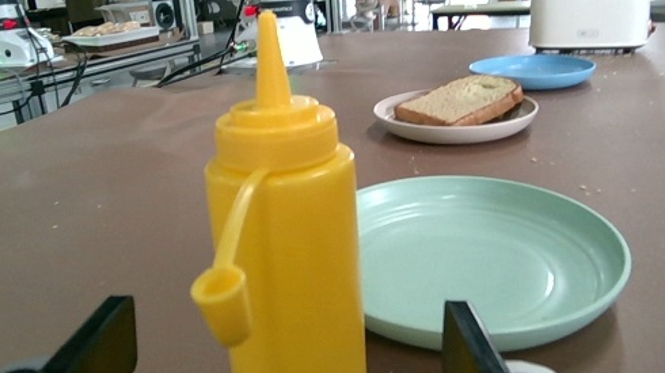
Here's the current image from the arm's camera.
Lining the jaws up with the yellow squeeze bottle requires a translation of 0.4 centimeters left and 0.9 centimeters up.
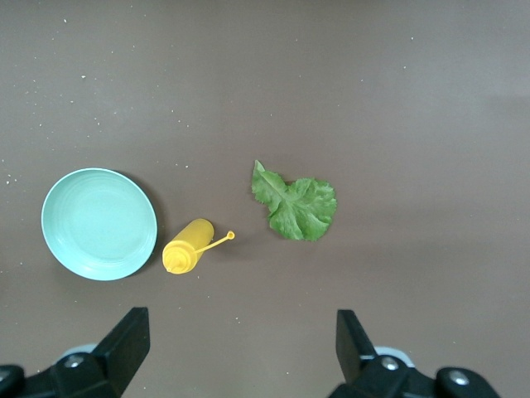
Lining the jaws up with the green lettuce leaf requires a translation of 7.6 centimeters right and 0.3 centimeters up.
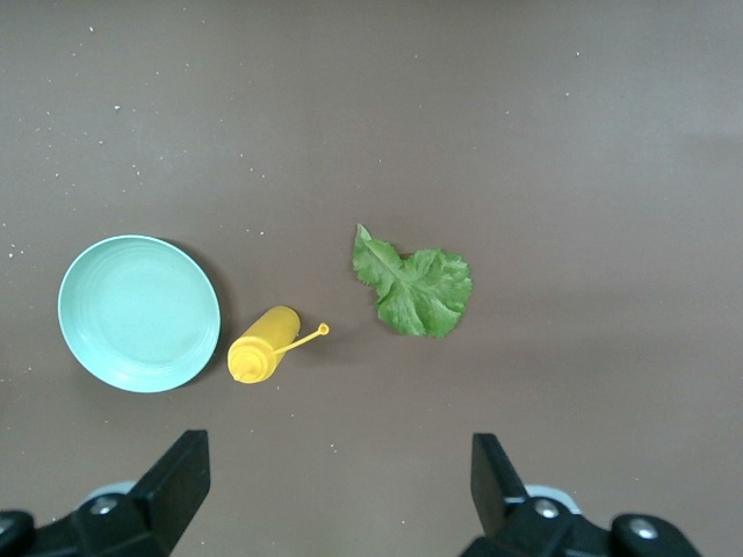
Lining the jaws up with the green lettuce leaf requires a translation of 7.6 centimeters right and 0.3 centimeters up.
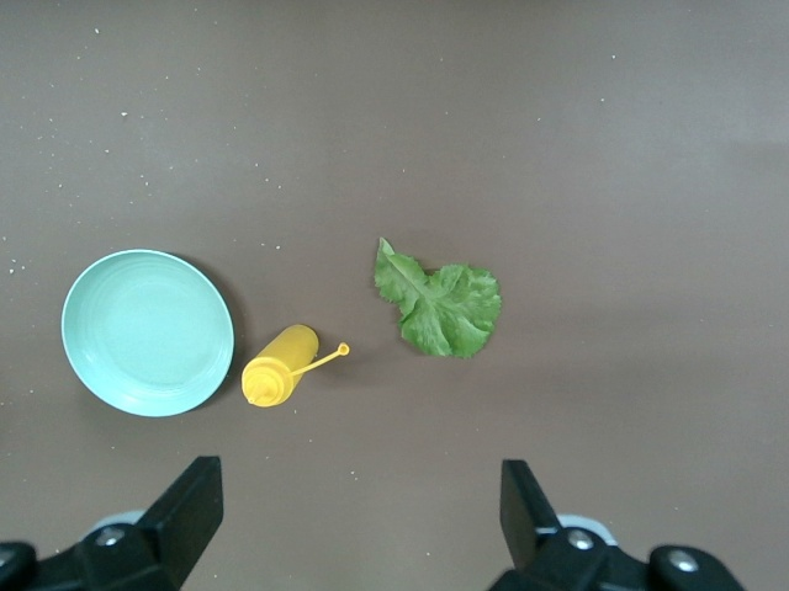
Lining the jaws up with the green lettuce leaf requires a translation of 7.6 centimeters right and 0.3 centimeters up.
